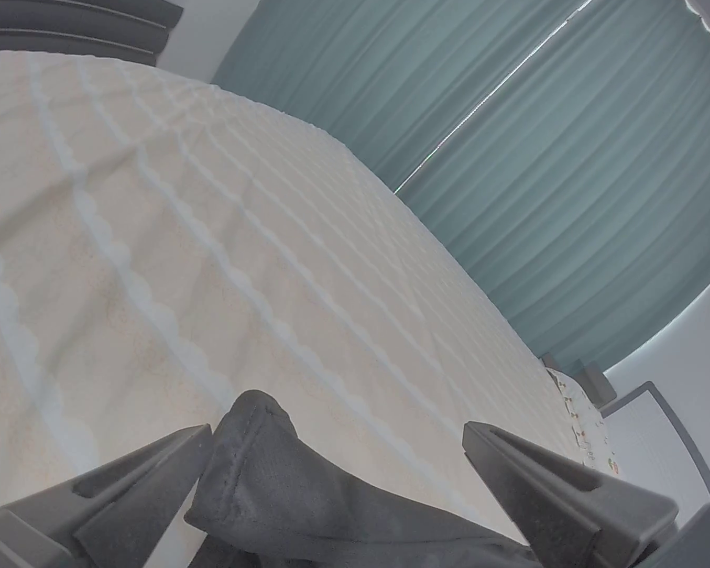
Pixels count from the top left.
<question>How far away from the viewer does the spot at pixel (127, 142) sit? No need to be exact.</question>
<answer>approximately 0.20 m</answer>
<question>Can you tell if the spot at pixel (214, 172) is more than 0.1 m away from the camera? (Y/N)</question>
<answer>Y</answer>
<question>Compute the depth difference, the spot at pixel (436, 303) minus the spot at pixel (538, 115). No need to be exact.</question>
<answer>approximately -0.60 m</answer>
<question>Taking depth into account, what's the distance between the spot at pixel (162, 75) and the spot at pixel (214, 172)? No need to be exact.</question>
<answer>approximately 0.33 m</answer>
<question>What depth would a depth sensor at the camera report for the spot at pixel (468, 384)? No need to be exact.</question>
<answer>approximately 0.38 m</answer>
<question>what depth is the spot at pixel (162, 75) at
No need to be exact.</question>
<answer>approximately 0.36 m</answer>
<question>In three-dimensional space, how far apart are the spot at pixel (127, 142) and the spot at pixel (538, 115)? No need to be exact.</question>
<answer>approximately 1.65 m</answer>
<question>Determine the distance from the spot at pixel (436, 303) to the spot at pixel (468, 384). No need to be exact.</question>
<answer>approximately 0.18 m</answer>
